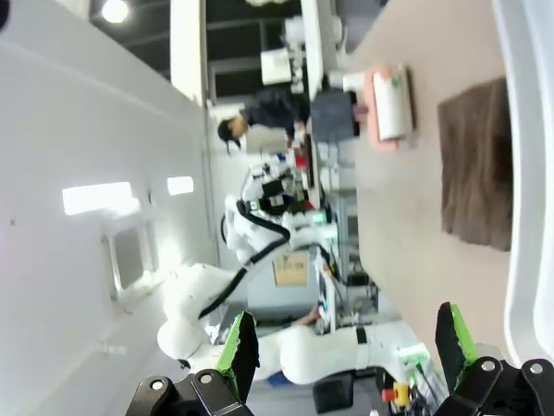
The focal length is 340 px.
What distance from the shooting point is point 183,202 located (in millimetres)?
4455

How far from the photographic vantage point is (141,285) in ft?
9.869

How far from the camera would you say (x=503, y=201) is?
256 millimetres

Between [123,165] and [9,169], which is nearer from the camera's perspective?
[9,169]

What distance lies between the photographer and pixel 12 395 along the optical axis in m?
1.203

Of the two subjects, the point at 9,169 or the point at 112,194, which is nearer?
the point at 9,169

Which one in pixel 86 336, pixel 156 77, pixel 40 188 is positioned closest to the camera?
pixel 40 188

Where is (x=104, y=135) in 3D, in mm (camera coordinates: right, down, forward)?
(-1470, -629, 2596)

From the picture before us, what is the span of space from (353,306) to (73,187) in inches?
87.87

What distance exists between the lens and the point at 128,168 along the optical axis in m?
2.986

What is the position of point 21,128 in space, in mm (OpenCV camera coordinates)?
(-1529, -492, 1577)

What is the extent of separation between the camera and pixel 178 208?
428.3 centimetres

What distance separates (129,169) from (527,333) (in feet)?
10.784

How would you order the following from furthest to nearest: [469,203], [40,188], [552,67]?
1. [40,188]
2. [469,203]
3. [552,67]

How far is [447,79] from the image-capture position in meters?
0.359

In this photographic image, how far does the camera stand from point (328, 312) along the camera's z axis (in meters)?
2.456

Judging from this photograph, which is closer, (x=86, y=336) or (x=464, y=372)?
(x=464, y=372)

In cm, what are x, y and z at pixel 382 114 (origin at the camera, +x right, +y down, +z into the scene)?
(16.1, -14.5, 48.8)

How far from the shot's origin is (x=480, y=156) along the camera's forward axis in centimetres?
29.1

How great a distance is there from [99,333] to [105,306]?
23.4 centimetres

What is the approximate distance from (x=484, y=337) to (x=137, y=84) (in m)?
3.703

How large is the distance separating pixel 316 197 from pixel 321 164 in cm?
22.6

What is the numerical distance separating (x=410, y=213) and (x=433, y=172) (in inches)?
4.72
